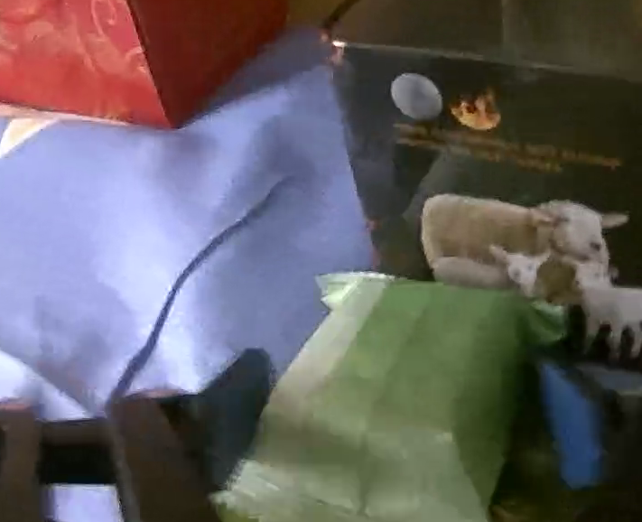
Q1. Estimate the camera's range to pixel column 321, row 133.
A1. Approx. 9.6 in

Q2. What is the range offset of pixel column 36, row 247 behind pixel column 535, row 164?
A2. Approx. 4.4 in

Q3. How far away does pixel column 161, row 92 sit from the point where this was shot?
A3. Approx. 10.7 in

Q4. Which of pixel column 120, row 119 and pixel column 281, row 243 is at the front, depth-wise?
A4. Pixel column 281, row 243

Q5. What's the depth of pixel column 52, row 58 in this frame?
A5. Approx. 11.2 in

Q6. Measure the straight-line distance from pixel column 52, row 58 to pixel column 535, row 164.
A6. Approx. 9.6 in

